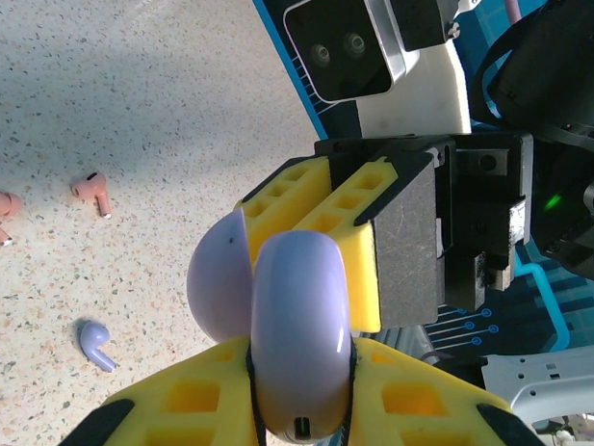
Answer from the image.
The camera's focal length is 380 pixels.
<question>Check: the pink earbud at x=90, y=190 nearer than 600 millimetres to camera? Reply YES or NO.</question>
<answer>YES.</answer>
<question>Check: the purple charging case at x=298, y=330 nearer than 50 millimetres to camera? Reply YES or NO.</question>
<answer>NO.</answer>
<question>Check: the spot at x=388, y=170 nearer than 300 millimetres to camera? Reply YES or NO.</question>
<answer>YES.</answer>
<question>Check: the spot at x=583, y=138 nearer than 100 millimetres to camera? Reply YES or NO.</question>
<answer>NO.</answer>
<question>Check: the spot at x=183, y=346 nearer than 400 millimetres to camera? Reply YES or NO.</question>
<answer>YES.</answer>
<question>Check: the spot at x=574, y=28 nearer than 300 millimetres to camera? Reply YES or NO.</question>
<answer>YES.</answer>
